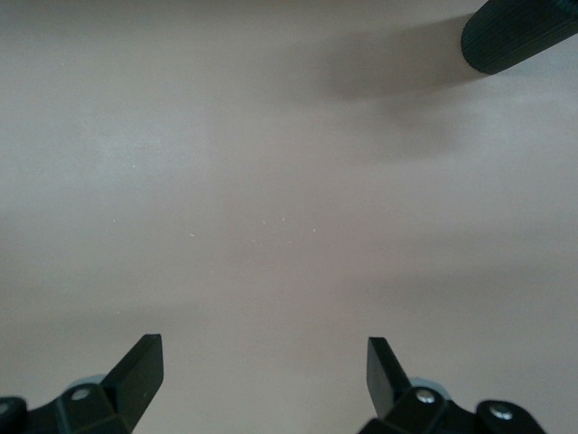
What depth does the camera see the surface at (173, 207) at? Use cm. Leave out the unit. 56.7
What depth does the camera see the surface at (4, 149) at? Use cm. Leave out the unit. 56.0
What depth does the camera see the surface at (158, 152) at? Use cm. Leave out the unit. 55.5
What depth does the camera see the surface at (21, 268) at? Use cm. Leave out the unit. 58.6
